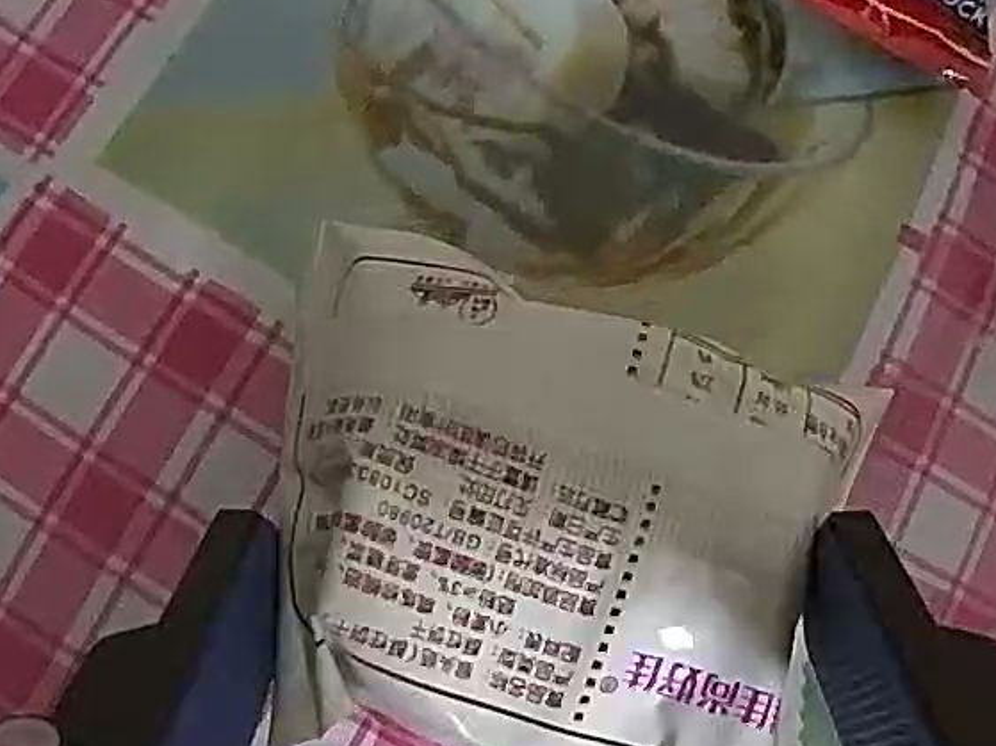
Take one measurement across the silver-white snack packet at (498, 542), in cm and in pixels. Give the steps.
Physical size ≈ 5.9 cm
Endpoints: (283, 472), (794, 638)
Apparent size = √((794 - 283)² + (638 - 472)²) = 537 px
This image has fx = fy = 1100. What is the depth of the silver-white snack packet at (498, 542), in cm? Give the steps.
Distance = focal length × physical size / apparent size = 1100 × 5.9 / 537 = 12.1 cm
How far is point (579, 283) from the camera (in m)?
0.161
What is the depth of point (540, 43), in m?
0.170
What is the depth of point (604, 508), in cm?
11.4
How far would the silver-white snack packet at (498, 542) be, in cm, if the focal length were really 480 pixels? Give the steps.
Distance = focal length × physical size / apparent size = 480 × 5.9 / 537 = 5.3 cm
